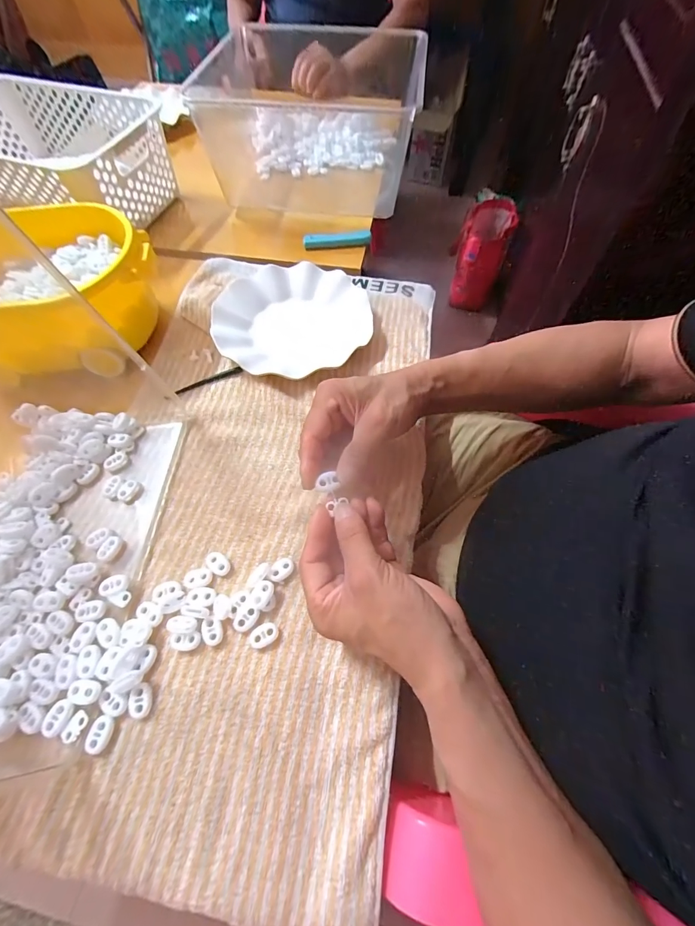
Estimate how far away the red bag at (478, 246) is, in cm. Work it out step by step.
Edges: (500, 196), (459, 309)
Physical size: about 37.5 cm
Size in the image = sqrt((500 - 459)^2 + (309 - 196)^2) = 120 px
Focal length: about 370 px
Distance from the camera = focal length * physical size / size in the image = 370 * 37.5 / 120 = 115.6 cm
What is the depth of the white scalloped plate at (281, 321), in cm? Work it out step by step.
Edges: (210, 320), (373, 320)
Physical size: about 19.6 cm
Size in the image = 373 - 210 = 163 px
Distance from the camera = focal length * physical size / size in the image = 370 * 19.6 / 163 = 44.5 cm
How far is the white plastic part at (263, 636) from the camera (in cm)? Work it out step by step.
Edges: (249, 644), (278, 627)
Physical size: about 2.6 cm
Size in the image = sqrt((278 - 249)^2 + (644 - 627)^2) = 34 px
Distance from the camera = focal length * physical size / size in the image = 370 * 2.6 / 34 = 28.3 cm
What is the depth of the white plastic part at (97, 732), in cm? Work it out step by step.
Edges: (108, 715), (89, 755)
Physical size: about 3.1 cm
Size in the image = sqrt((108 - 89)^2 + (755 - 715)^2) = 44 px
Distance from the camera = focal length * physical size / size in the image = 370 * 3.1 / 44 = 26.1 cm
